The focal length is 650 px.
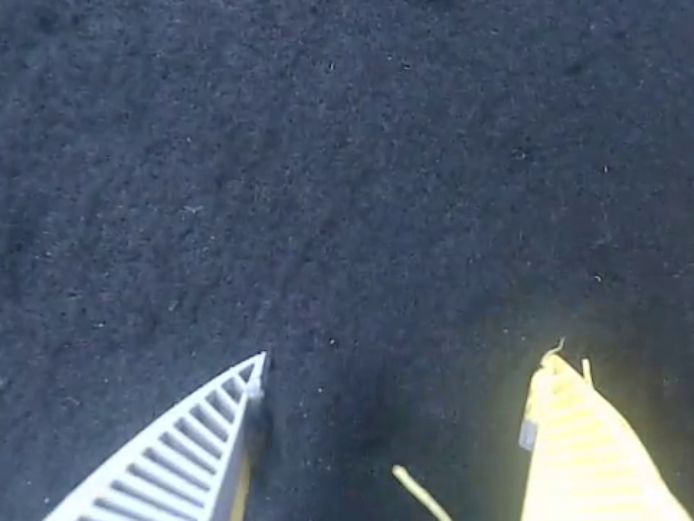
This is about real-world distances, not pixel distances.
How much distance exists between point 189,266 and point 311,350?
4.4 cm

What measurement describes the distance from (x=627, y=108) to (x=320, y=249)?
0.379 ft

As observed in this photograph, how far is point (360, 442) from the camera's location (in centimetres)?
17.1

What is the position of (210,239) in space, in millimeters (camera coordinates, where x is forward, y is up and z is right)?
(197, 6, -41)

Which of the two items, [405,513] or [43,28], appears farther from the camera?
[43,28]

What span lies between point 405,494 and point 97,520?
94mm

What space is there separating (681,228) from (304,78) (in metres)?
0.131

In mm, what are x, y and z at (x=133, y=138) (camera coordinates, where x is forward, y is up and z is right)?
(214, 39, -69)

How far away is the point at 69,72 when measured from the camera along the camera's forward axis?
22.6 cm

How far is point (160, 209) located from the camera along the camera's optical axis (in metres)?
0.202

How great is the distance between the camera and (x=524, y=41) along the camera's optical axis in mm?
236

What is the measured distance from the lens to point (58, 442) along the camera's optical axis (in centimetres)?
16.9

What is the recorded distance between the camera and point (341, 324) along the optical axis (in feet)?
0.610

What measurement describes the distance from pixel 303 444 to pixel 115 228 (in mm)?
87

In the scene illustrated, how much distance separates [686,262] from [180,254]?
151mm

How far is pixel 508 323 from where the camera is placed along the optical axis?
0.188 metres

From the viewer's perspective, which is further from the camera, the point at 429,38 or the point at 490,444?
the point at 429,38

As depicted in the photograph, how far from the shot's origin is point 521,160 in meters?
0.212

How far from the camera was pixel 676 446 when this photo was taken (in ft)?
0.568

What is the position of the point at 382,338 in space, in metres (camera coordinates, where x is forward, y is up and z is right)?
(0.184, -0.022, 0.010)
